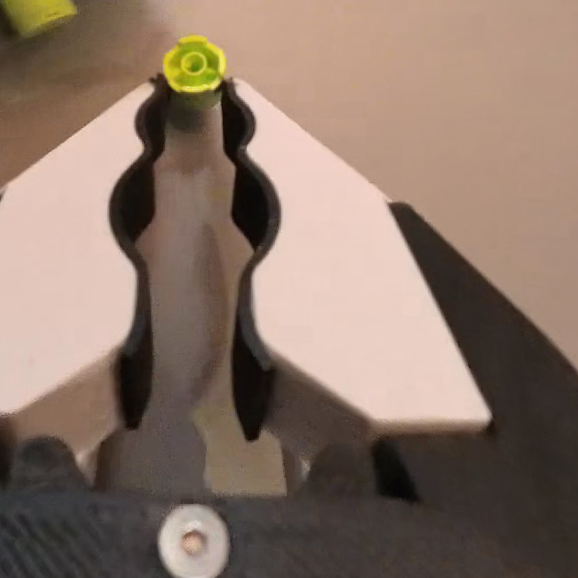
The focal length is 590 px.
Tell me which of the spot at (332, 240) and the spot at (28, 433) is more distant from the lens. the spot at (332, 240)
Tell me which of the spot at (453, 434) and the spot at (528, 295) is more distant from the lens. the spot at (528, 295)
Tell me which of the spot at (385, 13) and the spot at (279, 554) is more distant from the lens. the spot at (385, 13)
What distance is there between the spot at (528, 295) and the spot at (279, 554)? 6.4 inches
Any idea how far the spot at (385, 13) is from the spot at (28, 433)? 6.6 inches
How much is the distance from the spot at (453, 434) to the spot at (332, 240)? 1.2 inches
